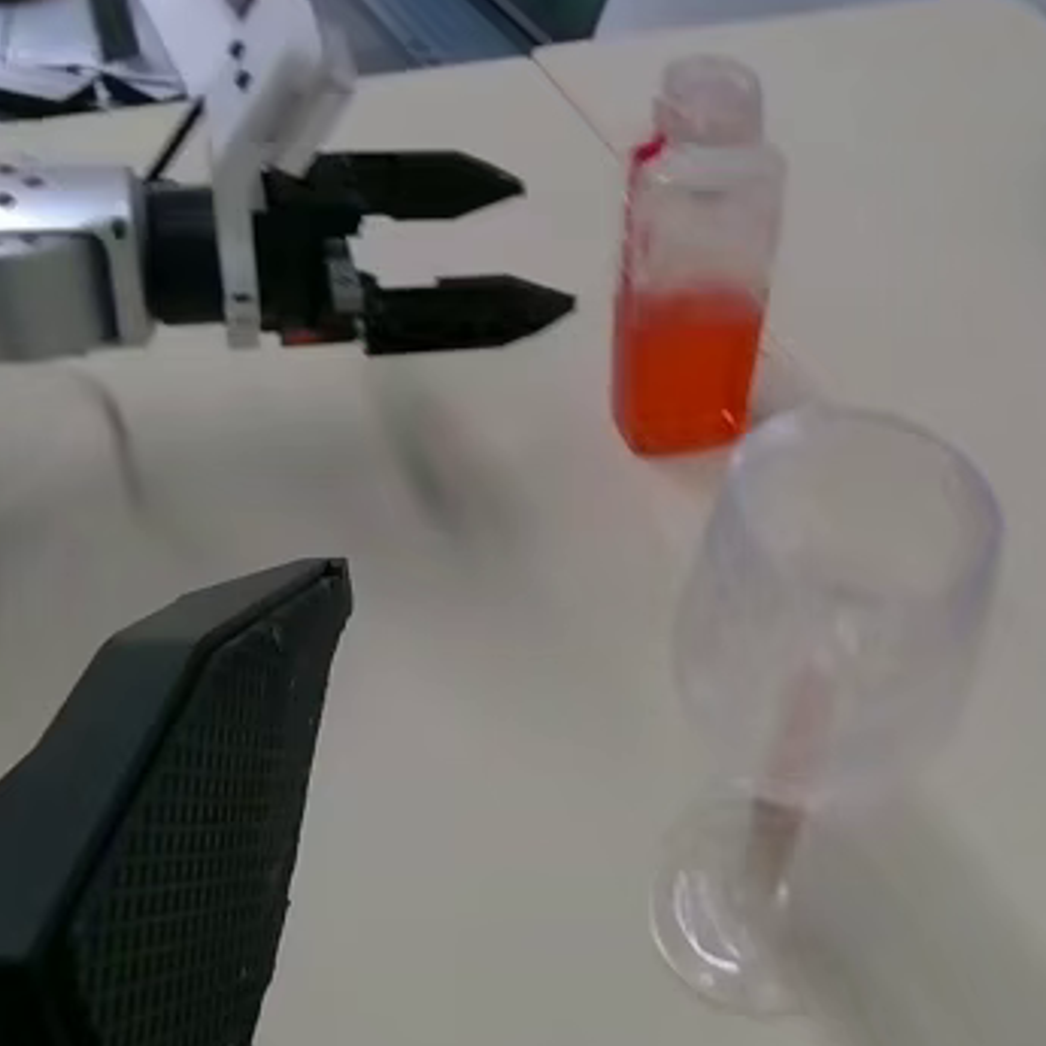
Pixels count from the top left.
Q: 1 in wide hole, the white cap at pixel (714, 95) pass or not
Yes or no?
A: no
Q: Ignore everything else; how wide is the bottle at pixel (704, 180)? Report lengths in inches. No need to be exact. Number only.
A: 2
Q: Please tell me how long the bottle at pixel (704, 180) is. Report lengths in inches. No need to be exact. Number only.
A: 6
Q: I'd like the distance from the camera to the bottle at pixel (704, 180). Report lengths in inches. No need to be exact. Number only.
A: 17
